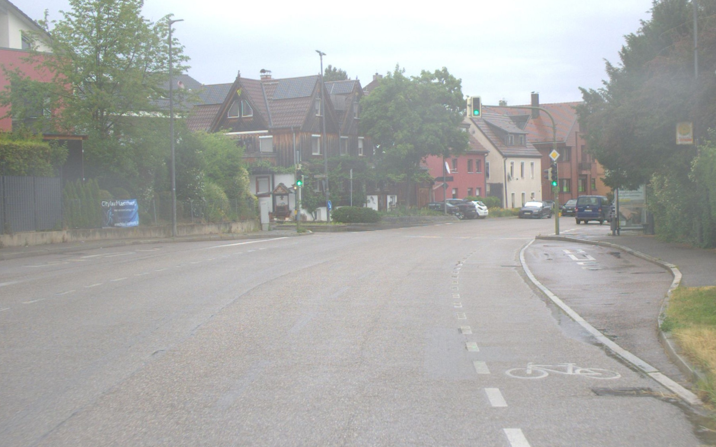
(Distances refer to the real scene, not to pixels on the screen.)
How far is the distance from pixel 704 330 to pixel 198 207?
44.8m

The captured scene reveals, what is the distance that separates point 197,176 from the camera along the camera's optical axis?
191 ft

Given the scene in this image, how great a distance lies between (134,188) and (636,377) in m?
40.9

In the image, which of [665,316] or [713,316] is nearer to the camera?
[713,316]

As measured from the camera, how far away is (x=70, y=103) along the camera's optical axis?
52.6 meters

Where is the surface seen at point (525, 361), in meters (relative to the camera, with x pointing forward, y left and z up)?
(13.75, -1.68, -1.37)

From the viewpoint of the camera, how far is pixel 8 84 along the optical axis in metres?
59.5

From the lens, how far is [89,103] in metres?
51.5

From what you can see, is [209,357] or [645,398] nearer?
[645,398]

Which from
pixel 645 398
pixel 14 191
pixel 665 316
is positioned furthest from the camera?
pixel 14 191

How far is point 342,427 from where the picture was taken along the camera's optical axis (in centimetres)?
954

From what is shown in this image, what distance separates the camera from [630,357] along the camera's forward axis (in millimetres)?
14000

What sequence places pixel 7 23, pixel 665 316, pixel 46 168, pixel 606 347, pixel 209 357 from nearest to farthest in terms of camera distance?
1. pixel 209 357
2. pixel 606 347
3. pixel 665 316
4. pixel 46 168
5. pixel 7 23

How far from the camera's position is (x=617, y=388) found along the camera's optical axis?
11.8 m

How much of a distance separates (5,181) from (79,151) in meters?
6.18

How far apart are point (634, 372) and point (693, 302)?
20.0 feet

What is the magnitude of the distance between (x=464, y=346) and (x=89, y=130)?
37.5 metres

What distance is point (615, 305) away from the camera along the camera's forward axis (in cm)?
2024

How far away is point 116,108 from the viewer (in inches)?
2088

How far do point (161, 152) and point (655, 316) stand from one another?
35533 mm

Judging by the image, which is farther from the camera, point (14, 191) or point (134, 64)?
point (134, 64)

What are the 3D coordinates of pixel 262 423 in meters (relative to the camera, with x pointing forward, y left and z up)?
(9.79, 0.68, -1.41)

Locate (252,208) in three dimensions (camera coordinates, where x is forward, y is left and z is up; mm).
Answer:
(65277, 4976, 727)
